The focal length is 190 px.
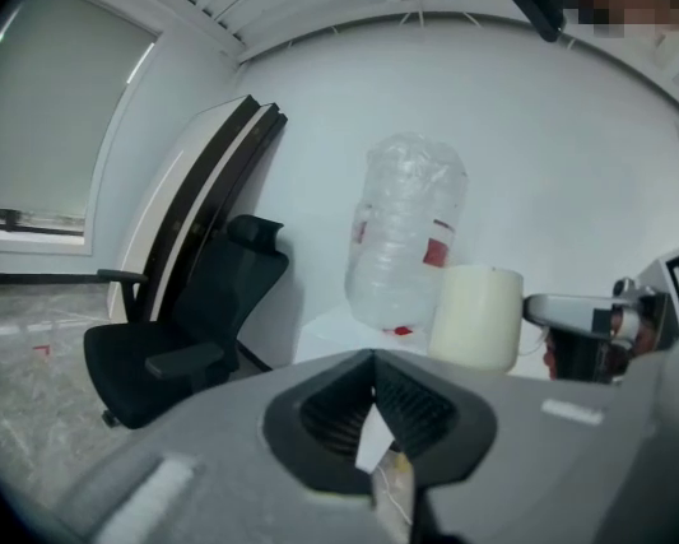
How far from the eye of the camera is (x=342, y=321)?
1.570 feet

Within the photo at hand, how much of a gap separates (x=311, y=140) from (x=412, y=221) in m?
0.95

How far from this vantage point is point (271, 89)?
1157 millimetres

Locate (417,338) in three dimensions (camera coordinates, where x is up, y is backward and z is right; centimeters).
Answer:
(-17.6, -46.5, 19.9)

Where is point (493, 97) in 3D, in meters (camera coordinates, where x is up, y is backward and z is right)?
(0.825, -0.516, 0.706)

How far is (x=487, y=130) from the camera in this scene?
561 mm

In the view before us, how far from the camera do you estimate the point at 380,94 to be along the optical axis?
77.8 centimetres

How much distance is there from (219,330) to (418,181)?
901mm

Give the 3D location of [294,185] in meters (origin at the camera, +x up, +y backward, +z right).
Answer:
(0.488, -1.024, -0.262)

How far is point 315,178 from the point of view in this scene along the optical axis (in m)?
0.96

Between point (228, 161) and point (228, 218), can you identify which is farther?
point (228, 218)

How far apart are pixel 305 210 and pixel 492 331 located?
39.06 inches

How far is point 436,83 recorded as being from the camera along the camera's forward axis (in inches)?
25.06

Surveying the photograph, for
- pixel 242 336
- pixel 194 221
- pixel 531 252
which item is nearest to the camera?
pixel 531 252

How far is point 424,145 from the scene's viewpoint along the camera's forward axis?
332 mm

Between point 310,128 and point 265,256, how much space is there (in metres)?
0.81

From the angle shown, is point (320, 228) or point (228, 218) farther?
point (228, 218)

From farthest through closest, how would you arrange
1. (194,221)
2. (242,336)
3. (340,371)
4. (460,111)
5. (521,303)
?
1. (242,336)
2. (194,221)
3. (460,111)
4. (521,303)
5. (340,371)

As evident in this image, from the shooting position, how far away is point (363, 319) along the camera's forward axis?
0.45 metres

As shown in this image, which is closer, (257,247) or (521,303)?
(521,303)

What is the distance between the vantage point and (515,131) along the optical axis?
0.50 m

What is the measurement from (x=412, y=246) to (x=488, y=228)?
49.4cm

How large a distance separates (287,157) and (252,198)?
35.5 cm
